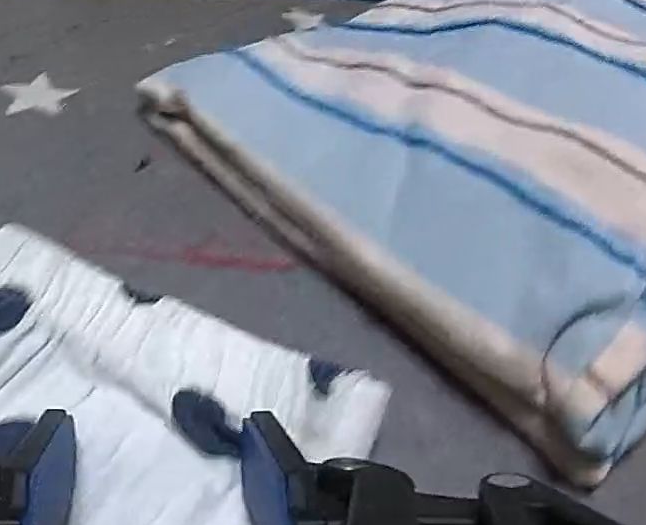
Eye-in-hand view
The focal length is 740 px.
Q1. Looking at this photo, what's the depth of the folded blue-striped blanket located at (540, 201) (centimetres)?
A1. Around 18.8 centimetres

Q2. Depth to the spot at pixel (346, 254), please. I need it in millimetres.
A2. Around 203 millimetres

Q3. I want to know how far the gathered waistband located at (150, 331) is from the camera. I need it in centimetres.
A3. Around 18.6 centimetres

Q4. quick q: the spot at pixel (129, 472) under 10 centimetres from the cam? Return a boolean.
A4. False

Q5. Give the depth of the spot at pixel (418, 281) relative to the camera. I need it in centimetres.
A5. Around 19.0 centimetres

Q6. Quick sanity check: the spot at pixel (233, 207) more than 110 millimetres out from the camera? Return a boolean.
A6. True

